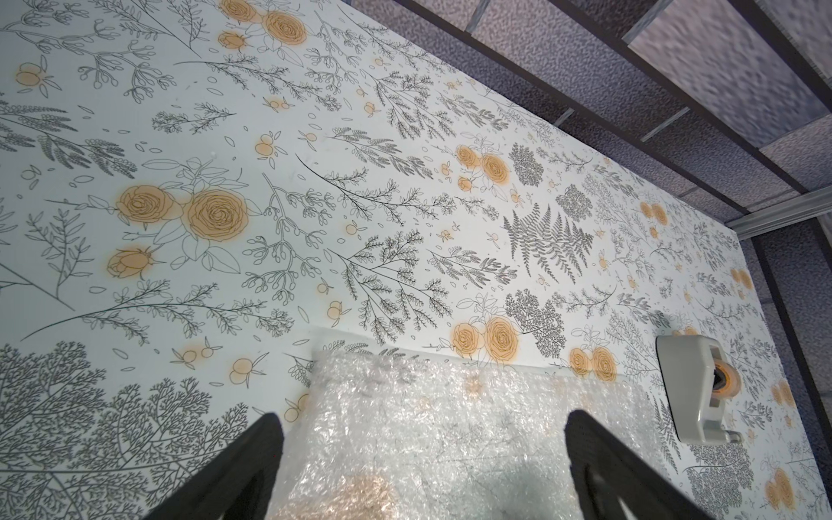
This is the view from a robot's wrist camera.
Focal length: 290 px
Question: To reach the bubble wrap at [420, 437], which way would the tape roll need to slide across the image, right or left?
Answer: left

Question: With respect to the bubble wrap at [420, 437], where is the tape roll in depth from the camera: farther or closer?
Answer: farther

